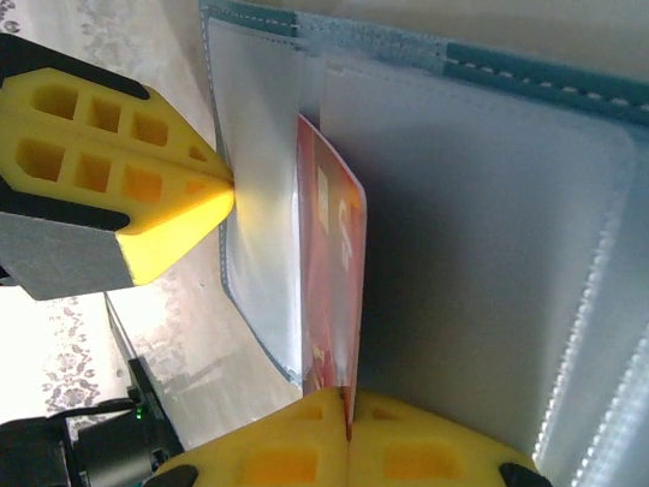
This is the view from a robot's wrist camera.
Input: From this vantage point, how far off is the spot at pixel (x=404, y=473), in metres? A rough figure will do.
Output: 0.07
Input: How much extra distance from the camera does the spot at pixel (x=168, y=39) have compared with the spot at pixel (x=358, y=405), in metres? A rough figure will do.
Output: 0.11
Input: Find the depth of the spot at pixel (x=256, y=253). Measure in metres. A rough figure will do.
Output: 0.14
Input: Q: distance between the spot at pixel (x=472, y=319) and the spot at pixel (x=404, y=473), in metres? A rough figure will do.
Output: 0.03
